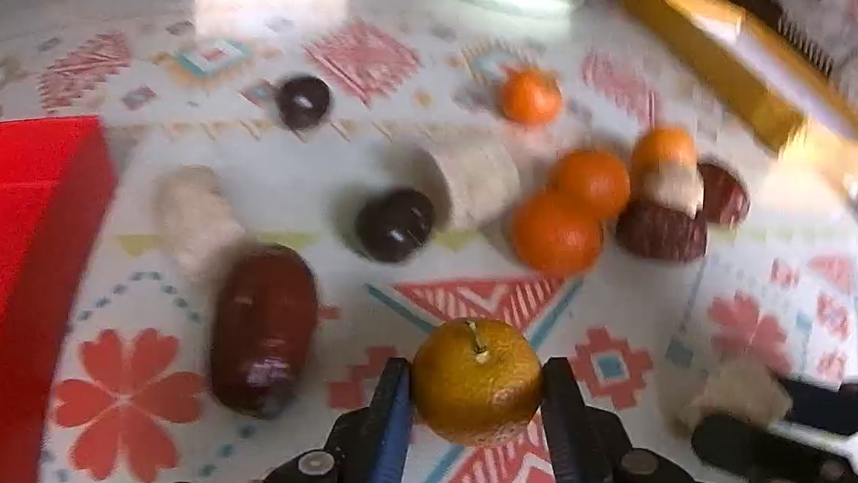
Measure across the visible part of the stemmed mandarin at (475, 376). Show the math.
Actual size ≈ 3.4 cm
Edge pixels: (475, 319), (475, 446)
Size in the image = 446 - 319 = 127 px
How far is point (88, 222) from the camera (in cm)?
13.1
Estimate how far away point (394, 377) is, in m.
0.114
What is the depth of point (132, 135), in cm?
17.7
